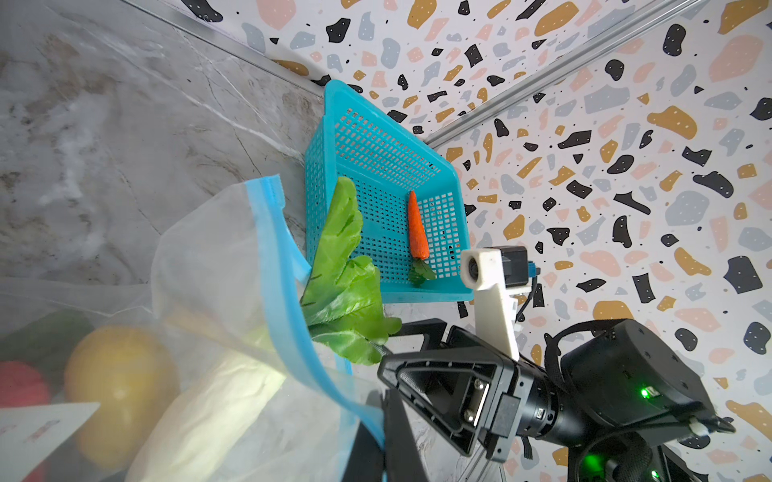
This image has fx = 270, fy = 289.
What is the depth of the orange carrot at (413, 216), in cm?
56.4
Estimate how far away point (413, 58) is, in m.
0.487
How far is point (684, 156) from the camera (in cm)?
49.5
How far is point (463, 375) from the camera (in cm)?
19.0
